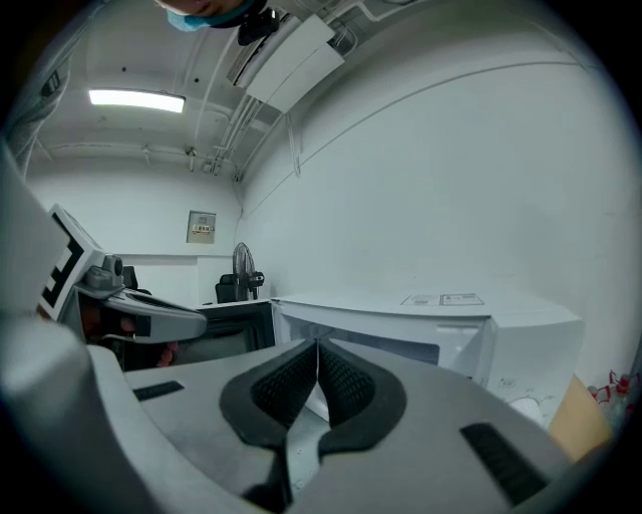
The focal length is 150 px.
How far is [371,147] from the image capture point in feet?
2.699

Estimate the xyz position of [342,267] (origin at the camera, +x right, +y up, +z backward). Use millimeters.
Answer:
(143, -39, -986)

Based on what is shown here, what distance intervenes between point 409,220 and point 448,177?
11.47 inches

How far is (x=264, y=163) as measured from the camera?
6.369ft

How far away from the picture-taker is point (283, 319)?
29.9 cm

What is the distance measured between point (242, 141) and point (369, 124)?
2.098 m

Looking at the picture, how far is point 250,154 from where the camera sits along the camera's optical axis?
212.2 cm

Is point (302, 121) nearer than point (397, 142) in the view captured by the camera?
No

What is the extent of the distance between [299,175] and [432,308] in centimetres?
153.2

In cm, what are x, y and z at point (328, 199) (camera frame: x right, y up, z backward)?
(5.8, 46.5, -108.2)

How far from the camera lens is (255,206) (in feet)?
6.808

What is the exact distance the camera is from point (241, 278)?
138.9 centimetres

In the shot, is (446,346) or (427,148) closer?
(446,346)

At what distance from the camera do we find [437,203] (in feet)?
1.929

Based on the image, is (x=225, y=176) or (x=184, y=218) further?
(x=225, y=176)

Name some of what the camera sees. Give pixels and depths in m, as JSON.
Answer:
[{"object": "microwave", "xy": [421, 322], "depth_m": 0.123}]

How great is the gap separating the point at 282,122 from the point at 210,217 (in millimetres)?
1835

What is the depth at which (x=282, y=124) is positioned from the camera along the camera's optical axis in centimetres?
159.6
